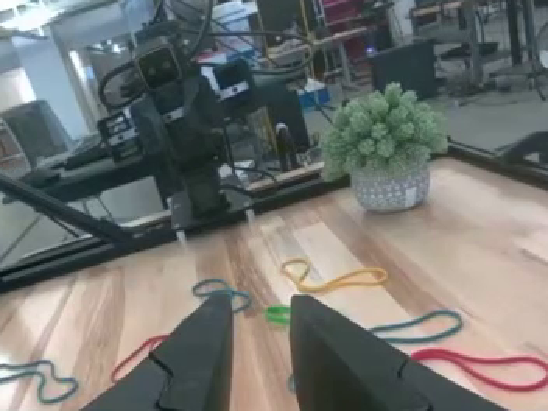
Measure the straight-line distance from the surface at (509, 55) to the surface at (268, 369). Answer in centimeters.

433.1

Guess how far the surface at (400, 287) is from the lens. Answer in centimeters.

47.7

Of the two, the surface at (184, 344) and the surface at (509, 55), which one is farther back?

surface at (509, 55)

